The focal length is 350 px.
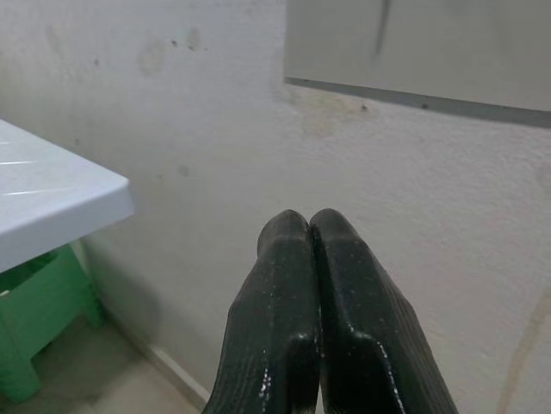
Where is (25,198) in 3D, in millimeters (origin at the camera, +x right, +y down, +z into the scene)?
(-281, -9, 398)

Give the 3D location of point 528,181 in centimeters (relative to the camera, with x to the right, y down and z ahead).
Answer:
(18.4, -1.8, 24.7)

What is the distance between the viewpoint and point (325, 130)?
346mm

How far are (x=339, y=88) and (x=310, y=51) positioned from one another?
0.04 metres

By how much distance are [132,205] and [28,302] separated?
673mm

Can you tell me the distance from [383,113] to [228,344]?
281 millimetres

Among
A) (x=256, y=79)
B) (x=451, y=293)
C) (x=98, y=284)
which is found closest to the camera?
(x=451, y=293)

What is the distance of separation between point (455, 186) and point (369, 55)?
0.422 feet

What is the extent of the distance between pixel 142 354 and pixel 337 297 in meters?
1.06

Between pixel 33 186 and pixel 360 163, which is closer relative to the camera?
pixel 360 163

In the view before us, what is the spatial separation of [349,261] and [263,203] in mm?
377

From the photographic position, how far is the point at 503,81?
0.767 feet

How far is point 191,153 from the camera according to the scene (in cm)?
51.3

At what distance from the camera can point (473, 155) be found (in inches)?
10.39

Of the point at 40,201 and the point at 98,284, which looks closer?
the point at 40,201

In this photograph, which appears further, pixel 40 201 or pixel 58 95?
pixel 58 95

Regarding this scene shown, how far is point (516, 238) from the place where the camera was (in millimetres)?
265

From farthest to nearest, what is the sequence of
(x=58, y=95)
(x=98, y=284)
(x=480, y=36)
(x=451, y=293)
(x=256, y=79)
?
1. (x=98, y=284)
2. (x=58, y=95)
3. (x=256, y=79)
4. (x=451, y=293)
5. (x=480, y=36)

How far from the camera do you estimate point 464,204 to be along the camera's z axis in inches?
11.08

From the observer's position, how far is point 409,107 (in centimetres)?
28.3

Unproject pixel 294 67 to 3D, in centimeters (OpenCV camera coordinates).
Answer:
(2.3, -13.6, 34.1)

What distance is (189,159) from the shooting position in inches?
20.53

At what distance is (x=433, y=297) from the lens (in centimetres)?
32.9
